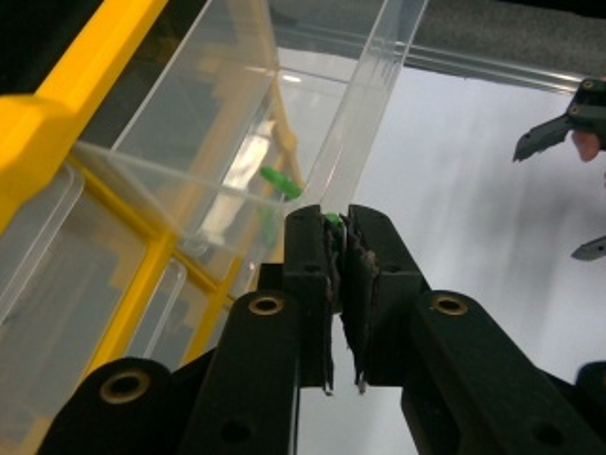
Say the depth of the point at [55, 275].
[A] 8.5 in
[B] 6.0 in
[B]
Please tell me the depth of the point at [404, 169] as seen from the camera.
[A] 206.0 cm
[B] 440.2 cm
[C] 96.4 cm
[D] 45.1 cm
[D]
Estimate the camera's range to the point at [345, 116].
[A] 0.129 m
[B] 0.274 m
[A]
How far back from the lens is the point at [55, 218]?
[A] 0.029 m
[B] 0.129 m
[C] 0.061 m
[B]
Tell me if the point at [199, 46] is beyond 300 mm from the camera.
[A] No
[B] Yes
[A]
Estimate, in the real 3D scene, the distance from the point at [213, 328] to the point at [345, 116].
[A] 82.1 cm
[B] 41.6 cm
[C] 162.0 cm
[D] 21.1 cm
[D]
